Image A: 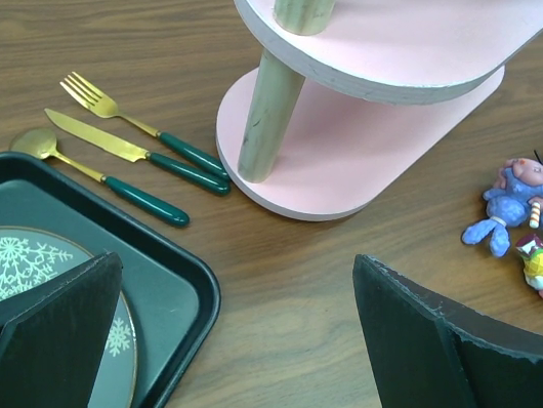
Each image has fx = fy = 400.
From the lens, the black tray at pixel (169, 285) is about 32.7 centimetres away.
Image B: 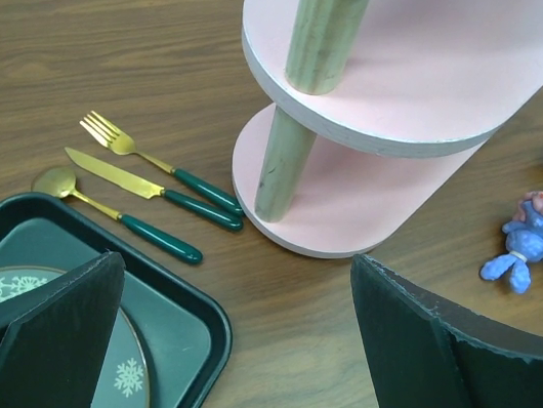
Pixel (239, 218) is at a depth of 37.8 centimetres.
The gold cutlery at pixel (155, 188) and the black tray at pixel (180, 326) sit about 13.3 centimetres from each other.
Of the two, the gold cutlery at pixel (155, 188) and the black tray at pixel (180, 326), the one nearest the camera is the black tray.
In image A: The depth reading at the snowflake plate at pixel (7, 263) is 29.8 centimetres.
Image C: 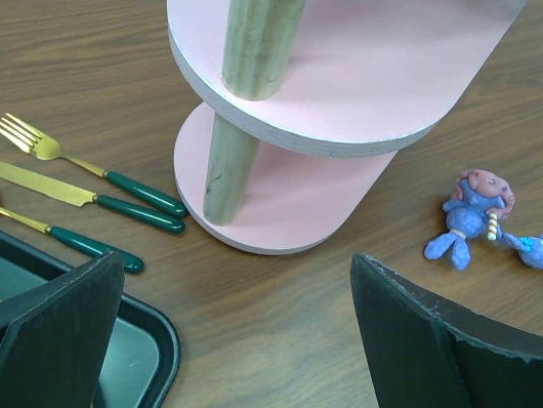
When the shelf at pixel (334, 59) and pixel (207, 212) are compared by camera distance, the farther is pixel (207, 212).
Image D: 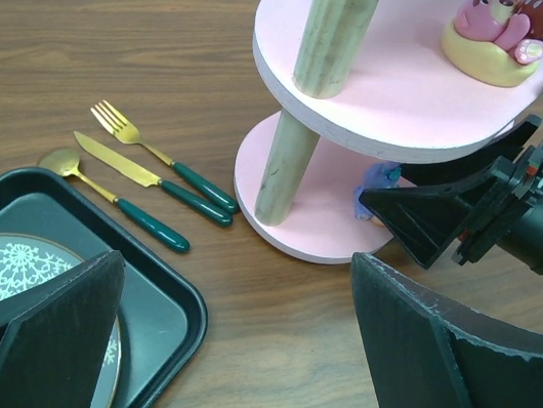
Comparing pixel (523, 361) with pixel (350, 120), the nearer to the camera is pixel (523, 361).
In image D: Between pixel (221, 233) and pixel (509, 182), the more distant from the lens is pixel (221, 233).
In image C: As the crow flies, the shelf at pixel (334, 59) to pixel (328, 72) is 1.0 centimetres.
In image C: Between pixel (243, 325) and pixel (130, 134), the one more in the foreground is pixel (243, 325).
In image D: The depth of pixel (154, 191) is 39.6 centimetres.
